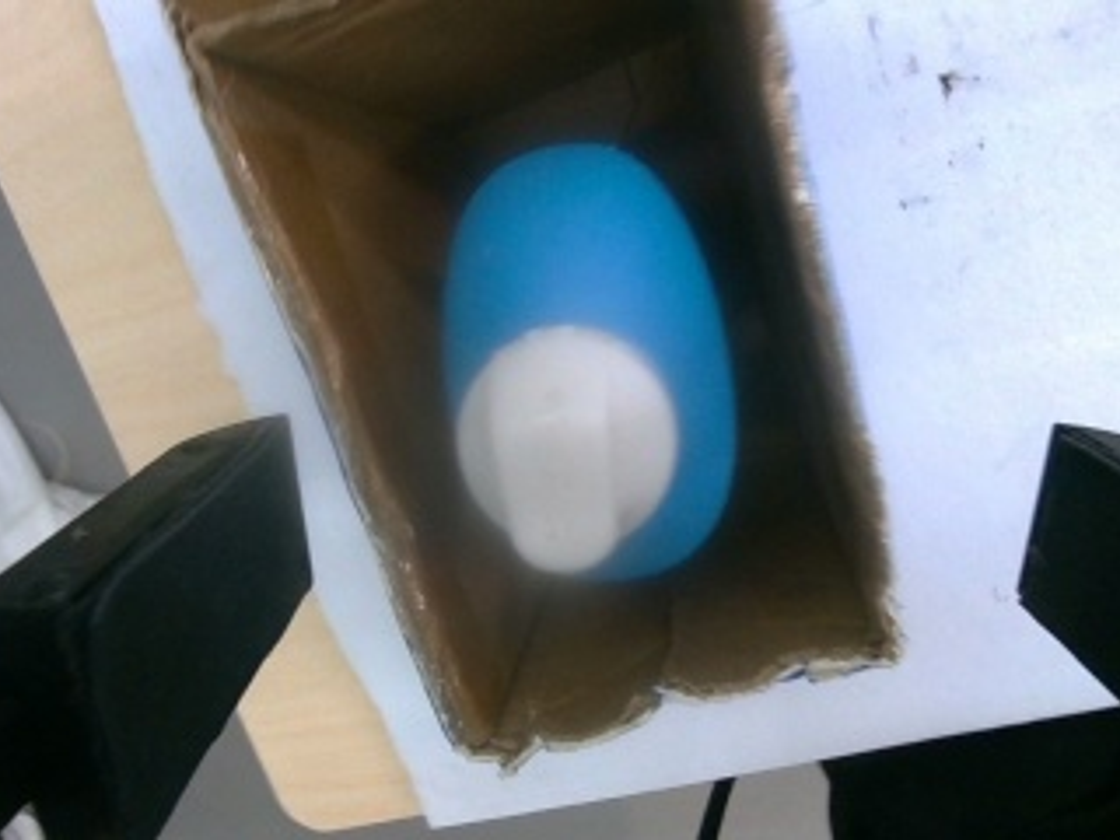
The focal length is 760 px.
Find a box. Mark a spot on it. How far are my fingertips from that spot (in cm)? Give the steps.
Where the fingertips would meet: at (653, 471), depth ~ 11.4 cm
Box: at (372, 99), depth ~ 19.8 cm
Forward = object depth - fingertip depth = 19.8 - 11.4 = 8.4 cm
Right of the fingertips ~ -6.6 cm
Down from the fingertips ~ -9.1 cm
Total distance = sqrt(forward**2 + right**2 + down**2) = sqrt(8.4**2 + (-6.6)**2 + (-9.1)**2) = 14.0 cm
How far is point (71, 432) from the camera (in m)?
1.091
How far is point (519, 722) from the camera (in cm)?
17.0
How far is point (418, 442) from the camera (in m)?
0.178
